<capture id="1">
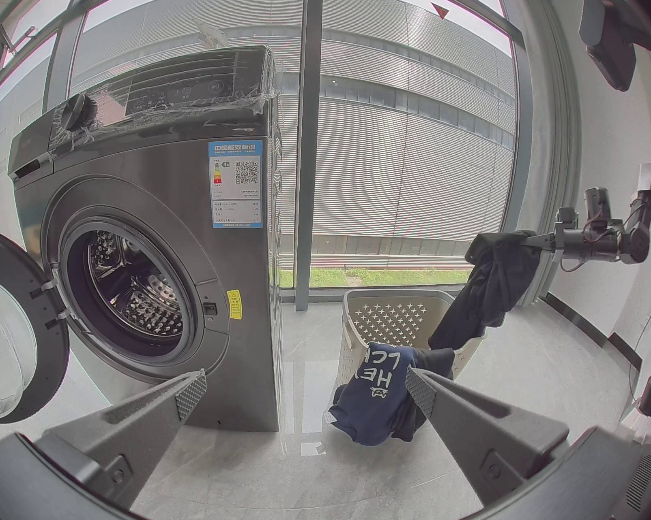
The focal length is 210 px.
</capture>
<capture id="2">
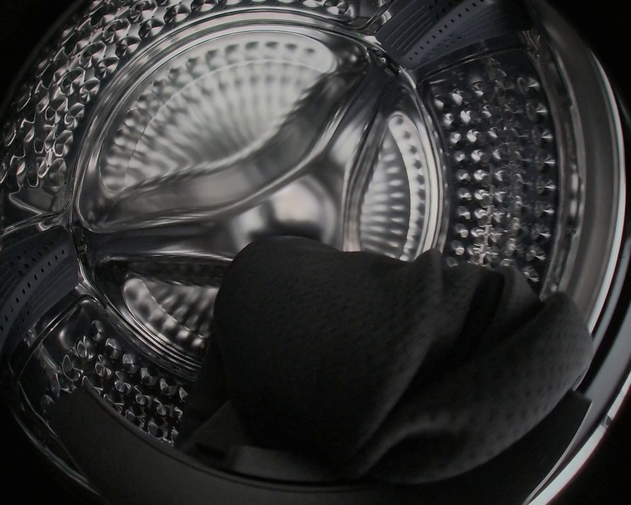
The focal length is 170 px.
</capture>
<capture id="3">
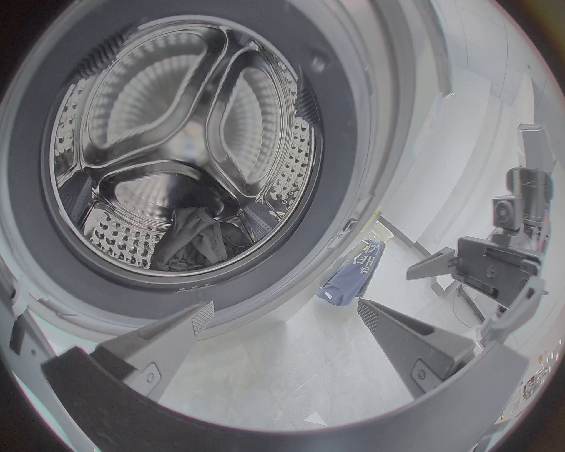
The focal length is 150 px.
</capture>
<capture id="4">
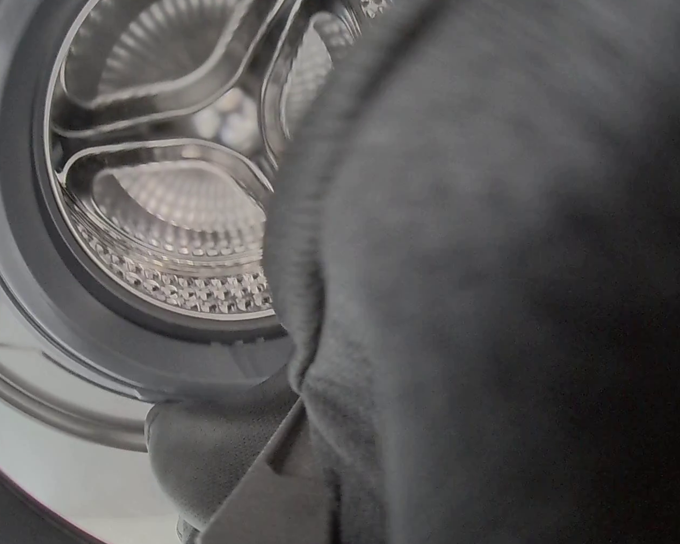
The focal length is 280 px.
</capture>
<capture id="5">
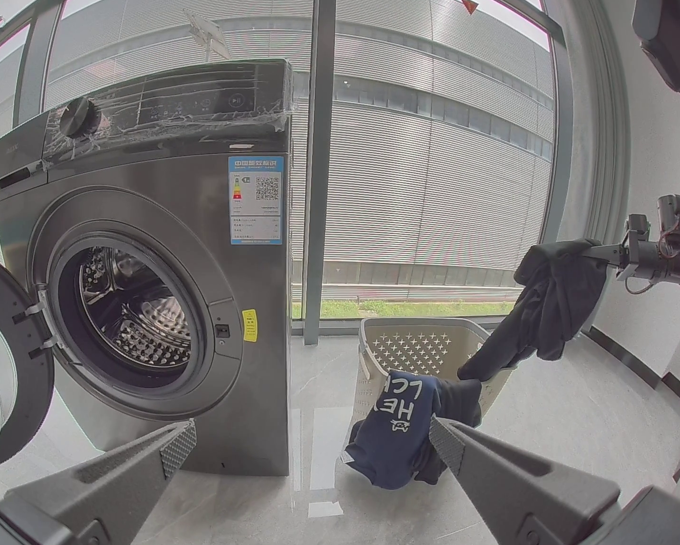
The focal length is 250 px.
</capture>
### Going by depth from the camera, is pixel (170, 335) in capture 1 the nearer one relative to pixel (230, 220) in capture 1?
no

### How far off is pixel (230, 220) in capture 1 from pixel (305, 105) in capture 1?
around 29 inches

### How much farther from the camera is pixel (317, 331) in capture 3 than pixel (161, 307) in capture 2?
15 inches

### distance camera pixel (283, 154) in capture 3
around 15 inches

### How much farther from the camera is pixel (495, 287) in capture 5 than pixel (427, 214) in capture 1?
11 inches

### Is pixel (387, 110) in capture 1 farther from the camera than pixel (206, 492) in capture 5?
yes

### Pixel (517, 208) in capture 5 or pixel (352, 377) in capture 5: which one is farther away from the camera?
pixel (517, 208) in capture 5

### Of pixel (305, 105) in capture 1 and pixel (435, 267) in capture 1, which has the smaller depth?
pixel (305, 105) in capture 1

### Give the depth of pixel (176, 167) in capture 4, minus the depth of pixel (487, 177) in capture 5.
-33 inches

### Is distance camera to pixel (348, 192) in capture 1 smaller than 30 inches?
no

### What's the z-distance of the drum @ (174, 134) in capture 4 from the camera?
around 12 inches

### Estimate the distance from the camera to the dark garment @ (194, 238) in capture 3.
around 9 inches

